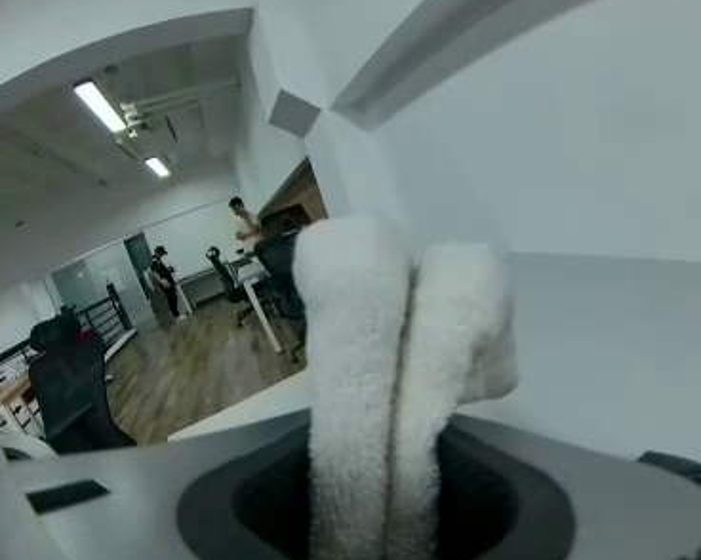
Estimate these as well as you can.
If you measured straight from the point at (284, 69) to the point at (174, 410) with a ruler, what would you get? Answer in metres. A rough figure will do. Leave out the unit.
2.5
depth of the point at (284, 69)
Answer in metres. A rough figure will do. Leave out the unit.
1.1
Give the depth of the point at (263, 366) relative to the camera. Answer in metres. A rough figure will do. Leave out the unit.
2.4
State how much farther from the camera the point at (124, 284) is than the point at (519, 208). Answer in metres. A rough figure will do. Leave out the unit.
4.4
